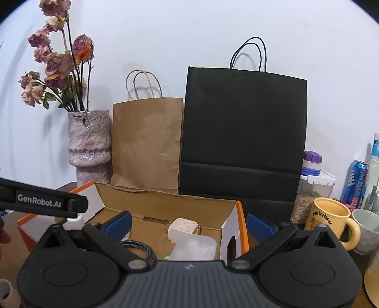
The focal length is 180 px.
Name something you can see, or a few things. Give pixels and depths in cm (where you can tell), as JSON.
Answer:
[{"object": "adapter", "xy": [182, 228], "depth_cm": 29.3}, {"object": "yellow mug", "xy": [330, 220], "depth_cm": 24.8}, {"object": "blue can", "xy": [356, 182]}, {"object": "clear plastic case", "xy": [194, 247]}, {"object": "grey cup", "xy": [368, 231]}, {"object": "cable", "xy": [140, 247]}]

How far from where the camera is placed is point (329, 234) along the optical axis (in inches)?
2.61

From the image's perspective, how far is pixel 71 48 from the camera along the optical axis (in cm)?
25.4

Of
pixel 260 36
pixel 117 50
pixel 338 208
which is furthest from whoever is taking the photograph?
pixel 117 50

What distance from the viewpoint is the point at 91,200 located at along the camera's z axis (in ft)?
1.154

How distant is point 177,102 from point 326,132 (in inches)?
16.58

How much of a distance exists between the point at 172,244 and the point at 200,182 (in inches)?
5.46

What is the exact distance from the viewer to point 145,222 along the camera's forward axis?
0.359 meters

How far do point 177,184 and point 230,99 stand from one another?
0.227m

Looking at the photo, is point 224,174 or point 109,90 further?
point 109,90

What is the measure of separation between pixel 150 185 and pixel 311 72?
1.774 feet

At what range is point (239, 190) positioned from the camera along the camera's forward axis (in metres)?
0.353

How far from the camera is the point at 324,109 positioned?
367mm

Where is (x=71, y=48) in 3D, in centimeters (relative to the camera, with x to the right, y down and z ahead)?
(-26.7, -27.6, 25.3)

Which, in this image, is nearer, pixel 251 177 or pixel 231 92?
pixel 231 92

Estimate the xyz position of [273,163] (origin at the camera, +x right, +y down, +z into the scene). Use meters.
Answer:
(0.168, -0.017, 0.325)

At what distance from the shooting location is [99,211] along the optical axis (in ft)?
1.227

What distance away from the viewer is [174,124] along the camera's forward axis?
40.2 cm
